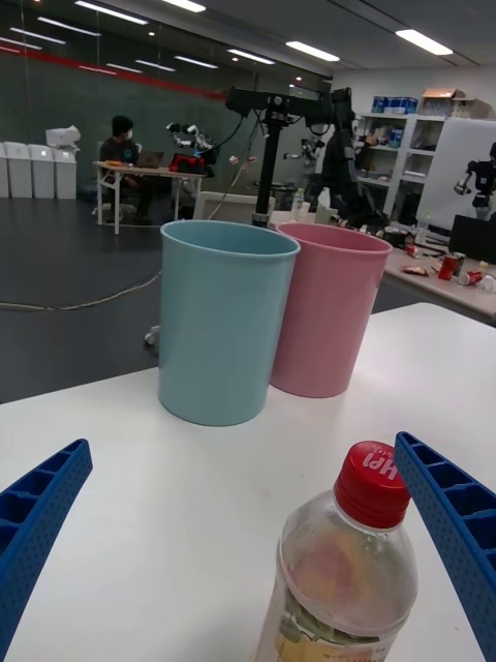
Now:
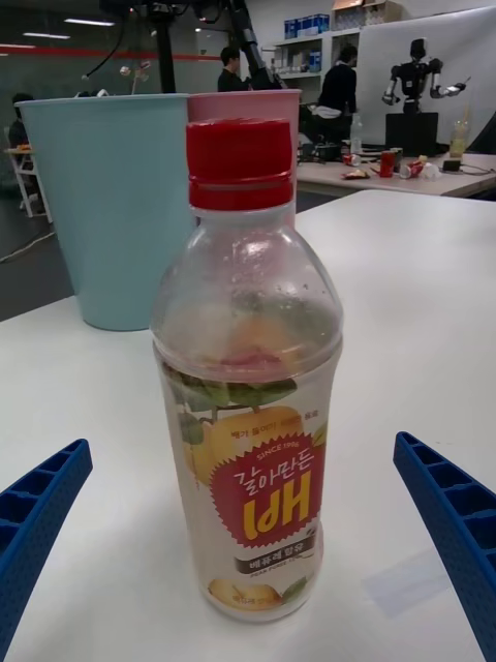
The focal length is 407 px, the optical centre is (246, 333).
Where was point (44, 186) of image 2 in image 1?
[166, 298]
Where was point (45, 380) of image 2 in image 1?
[128, 462]
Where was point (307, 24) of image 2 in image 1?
[395, 103]
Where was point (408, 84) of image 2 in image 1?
[482, 180]
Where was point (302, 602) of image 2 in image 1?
out of view
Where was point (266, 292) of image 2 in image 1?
[374, 577]
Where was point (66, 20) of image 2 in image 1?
[176, 56]
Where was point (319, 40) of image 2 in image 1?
[404, 120]
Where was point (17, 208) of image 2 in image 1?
[89, 213]
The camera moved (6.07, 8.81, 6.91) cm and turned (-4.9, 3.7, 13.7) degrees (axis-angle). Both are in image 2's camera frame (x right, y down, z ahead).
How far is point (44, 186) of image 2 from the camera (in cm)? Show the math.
Same point in image 1: (166, 298)
Lens distortion: small
With the camera's turn undone = (166, 298) rotated by (4.9, -3.7, -13.7) degrees = (127, 286)
Parallax in y = 286 - 186 = 100 px
Pixels from centre = 286 - 333 = -47 px
Depth = (focal length × move down - pixels from centre × move ahead) / parallax = (407 × 8.81 - (-47) × 6.91) / 100 = (3585.67 - (-324.77)) / 100 = 3910.44 / 100 = 39.1 cm
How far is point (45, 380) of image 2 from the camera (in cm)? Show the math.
Same point in image 1: (128, 462)
Lens distortion: small
With the camera's turn undone = (128, 462) rotated by (4.9, -3.7, -13.7) degrees = (133, 454)
Parallax in x = 133 - 45 = 88 px
Pixels from centre = 133 - 246 = -113 px
Depth = (focal length × move right - pixels from centre × move ahead) / parallax = (407 × 6.07 - (-113) × 6.91) / 88 = (2470.49 - (-780.83)) / 88 = 3251.32 / 88 = 36.9 cm
